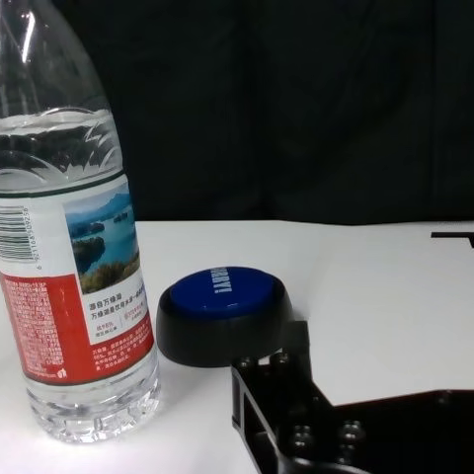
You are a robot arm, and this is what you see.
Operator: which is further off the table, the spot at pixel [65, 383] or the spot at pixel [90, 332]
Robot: the spot at pixel [90, 332]
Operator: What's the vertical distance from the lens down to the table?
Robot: 7.0 in
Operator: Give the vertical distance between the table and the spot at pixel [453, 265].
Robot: 0.0 in
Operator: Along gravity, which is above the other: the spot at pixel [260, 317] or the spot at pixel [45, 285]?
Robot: the spot at pixel [45, 285]
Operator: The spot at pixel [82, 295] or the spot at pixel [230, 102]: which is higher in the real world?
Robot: the spot at pixel [230, 102]
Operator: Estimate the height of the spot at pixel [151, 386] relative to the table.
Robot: 0.7 in
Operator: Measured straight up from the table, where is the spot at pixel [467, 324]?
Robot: 0.0 in
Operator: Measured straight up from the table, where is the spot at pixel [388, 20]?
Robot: 7.2 in
